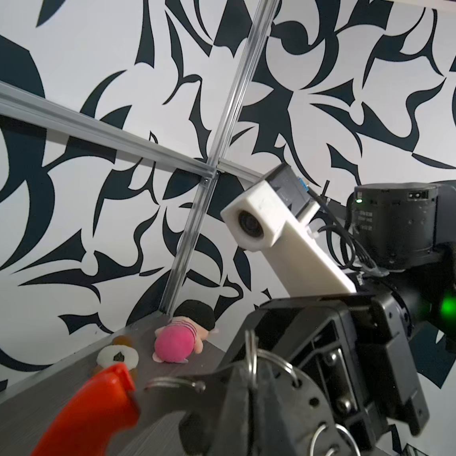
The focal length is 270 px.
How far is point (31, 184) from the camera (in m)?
0.374
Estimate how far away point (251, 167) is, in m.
0.767
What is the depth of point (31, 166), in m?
0.365
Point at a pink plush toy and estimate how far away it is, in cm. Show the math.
Position in the image: (182, 335)
Edges: (169, 321), (201, 352)
Span in the image = √((201 − 169)² + (352 − 321)²) = 45 px
Real span ≈ 10.2 cm
Distance from the camera = focal length × real span / span in the image = 270 × 10.2 / 45 = 61.2 cm
